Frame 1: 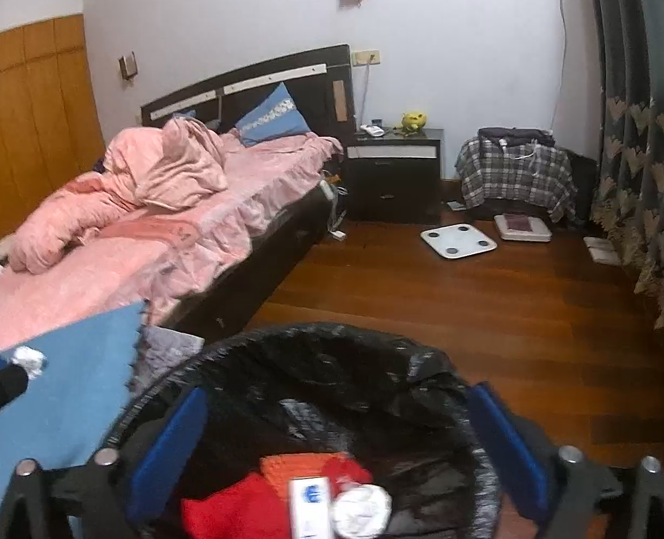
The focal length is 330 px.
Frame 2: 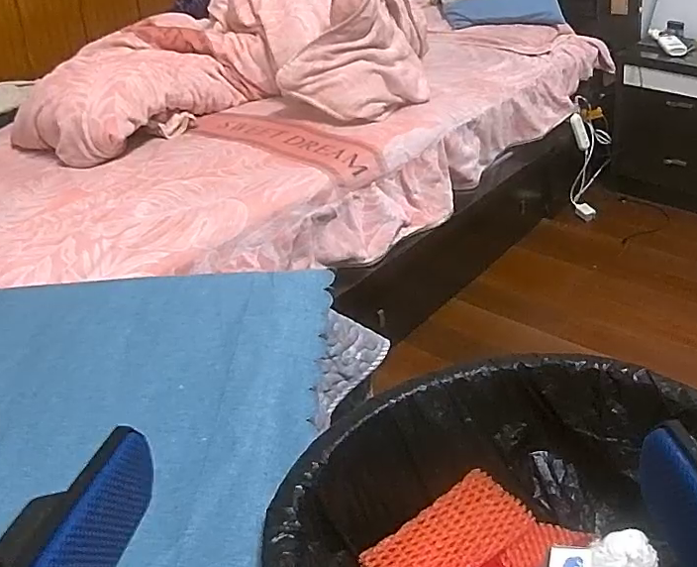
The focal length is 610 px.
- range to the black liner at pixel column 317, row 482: 0.41 m
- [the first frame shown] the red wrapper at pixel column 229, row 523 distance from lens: 0.23 m
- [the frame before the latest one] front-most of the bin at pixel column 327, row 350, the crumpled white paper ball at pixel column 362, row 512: the crumpled white paper ball
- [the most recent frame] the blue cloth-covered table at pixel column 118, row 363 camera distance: 0.57 m
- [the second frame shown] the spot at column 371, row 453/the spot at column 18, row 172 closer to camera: the spot at column 371, row 453
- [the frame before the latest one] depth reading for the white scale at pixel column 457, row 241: 1.51 m
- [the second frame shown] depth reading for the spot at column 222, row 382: 0.54 m
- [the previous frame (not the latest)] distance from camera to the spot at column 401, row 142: 1.56 m
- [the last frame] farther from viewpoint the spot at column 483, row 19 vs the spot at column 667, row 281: the spot at column 483, row 19
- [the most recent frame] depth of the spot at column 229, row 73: 1.43 m
